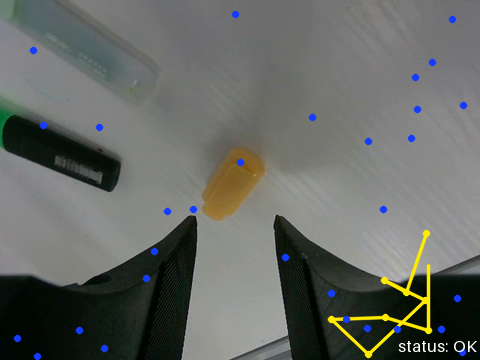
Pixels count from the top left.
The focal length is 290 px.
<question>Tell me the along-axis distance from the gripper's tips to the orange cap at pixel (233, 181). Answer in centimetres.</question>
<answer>2.8 centimeters or so.</answer>
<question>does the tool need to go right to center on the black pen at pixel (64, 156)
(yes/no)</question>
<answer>no</answer>
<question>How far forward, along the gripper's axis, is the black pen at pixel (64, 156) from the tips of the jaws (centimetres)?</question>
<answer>5.2 centimeters or so.</answer>
